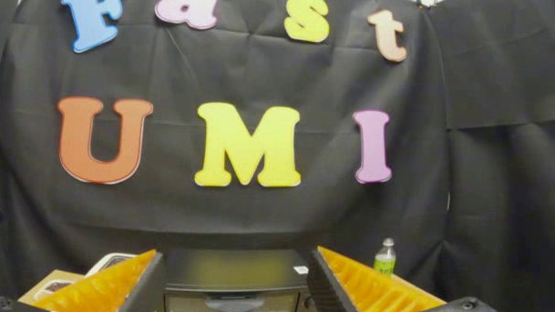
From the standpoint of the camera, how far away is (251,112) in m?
0.952

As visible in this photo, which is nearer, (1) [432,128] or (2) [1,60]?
(2) [1,60]

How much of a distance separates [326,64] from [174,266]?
0.916m

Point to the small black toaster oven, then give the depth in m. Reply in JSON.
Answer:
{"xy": [234, 302], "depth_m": 0.464}

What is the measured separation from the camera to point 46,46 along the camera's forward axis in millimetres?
701

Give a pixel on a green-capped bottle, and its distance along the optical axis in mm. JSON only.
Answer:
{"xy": [385, 256], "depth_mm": 744}

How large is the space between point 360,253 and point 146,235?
760 mm

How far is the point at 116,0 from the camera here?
79.0 centimetres

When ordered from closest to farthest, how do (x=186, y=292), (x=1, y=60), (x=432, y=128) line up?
(x=186, y=292)
(x=1, y=60)
(x=432, y=128)

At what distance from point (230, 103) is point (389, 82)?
0.649 metres

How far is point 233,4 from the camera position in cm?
93.9

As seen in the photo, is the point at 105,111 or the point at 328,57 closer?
the point at 105,111

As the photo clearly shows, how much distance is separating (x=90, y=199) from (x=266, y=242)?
0.579 metres

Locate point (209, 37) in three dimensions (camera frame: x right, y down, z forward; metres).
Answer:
(-0.226, -0.463, 0.907)

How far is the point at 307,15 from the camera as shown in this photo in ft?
3.343

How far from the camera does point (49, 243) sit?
2.302 ft

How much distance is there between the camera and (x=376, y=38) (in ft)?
3.587

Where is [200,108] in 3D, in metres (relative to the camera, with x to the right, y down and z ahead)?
(-0.241, -0.172, 0.899)

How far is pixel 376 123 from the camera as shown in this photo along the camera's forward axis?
1.055 meters
